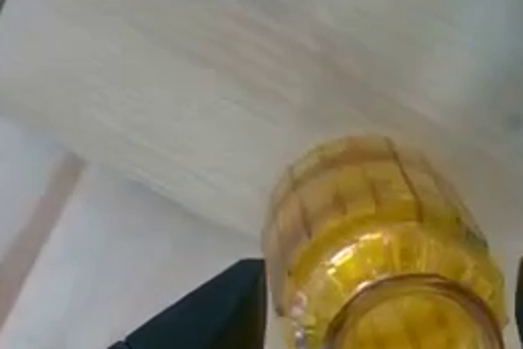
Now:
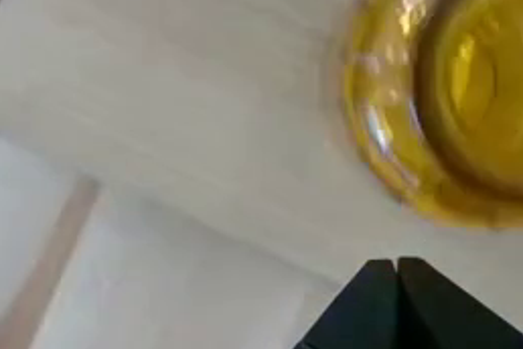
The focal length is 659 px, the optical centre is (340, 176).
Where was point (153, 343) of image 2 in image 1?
[127, 311]
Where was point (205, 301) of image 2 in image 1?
[178, 274]
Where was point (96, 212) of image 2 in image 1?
[79, 190]
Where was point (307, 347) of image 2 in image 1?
on the gripper
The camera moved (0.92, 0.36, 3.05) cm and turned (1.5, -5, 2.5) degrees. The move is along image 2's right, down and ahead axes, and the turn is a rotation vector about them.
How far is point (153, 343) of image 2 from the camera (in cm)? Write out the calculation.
Same point in image 1: (127, 311)
Lens distortion: small
With the camera's turn undone = (127, 311) rotated by (-1.5, 5, -2.5) degrees = (194, 333)
Disparity in x = 194 - 153 = 41 px
Pixels from centre = 194 - 340 = -146 px
Depth = (focal length * move right - pixels from centre * move ahead) / disparity = (659 * 0.92 - (-146) * 3.05) / 41 = (606.28 - (-445.3)) / 41 = 1051.58 / 41 = 25.6 cm
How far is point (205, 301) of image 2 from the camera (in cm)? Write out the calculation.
Same point in image 1: (178, 274)
Lens distortion: small
With the camera's turn undone = (178, 274) rotated by (-1.5, 5, -2.5) degrees = (242, 296)
Disparity in x = 242 - 205 = 37 px
Pixels from centre = 242 - 340 = -98 px
Depth = (focal length * move right - pixels from centre * move ahead) / disparity = (659 * 0.92 - (-98) * 3.05) / 37 = (606.28 - (-298.9)) / 37 = 905.18 / 37 = 24.5 cm
